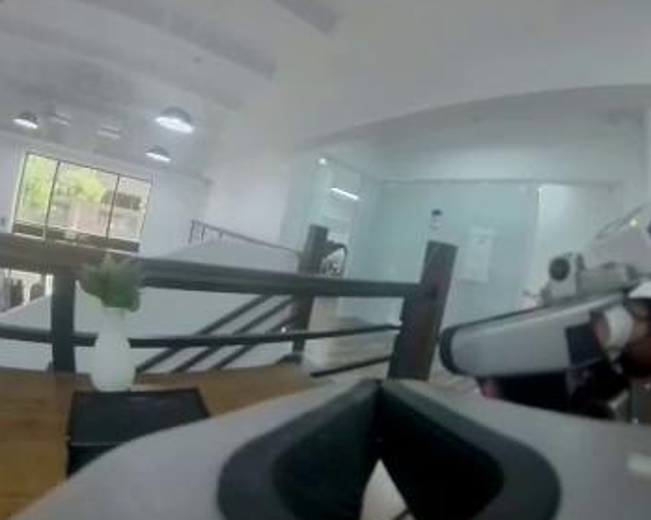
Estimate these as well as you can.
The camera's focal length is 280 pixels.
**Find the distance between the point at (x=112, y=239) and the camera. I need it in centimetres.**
598.4 centimetres

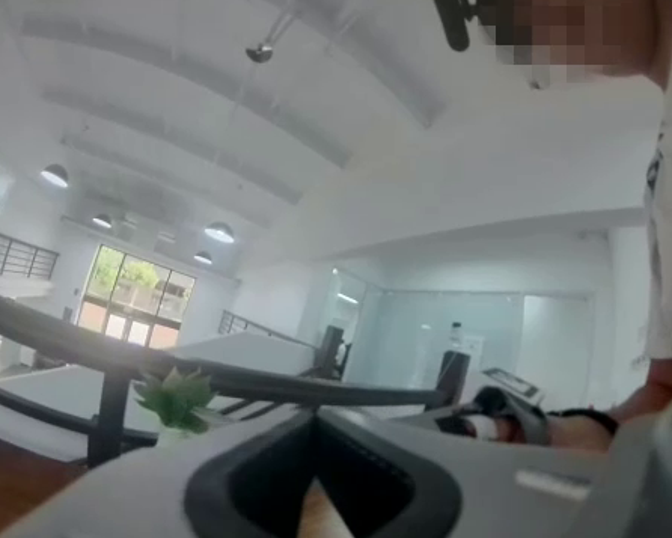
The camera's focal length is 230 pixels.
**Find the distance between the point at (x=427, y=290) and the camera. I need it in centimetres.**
404.6 centimetres

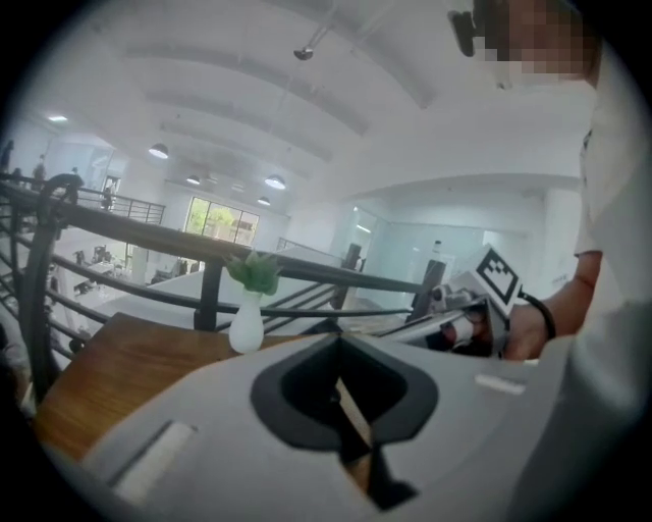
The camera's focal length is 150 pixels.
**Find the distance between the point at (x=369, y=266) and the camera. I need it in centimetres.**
456.2 centimetres

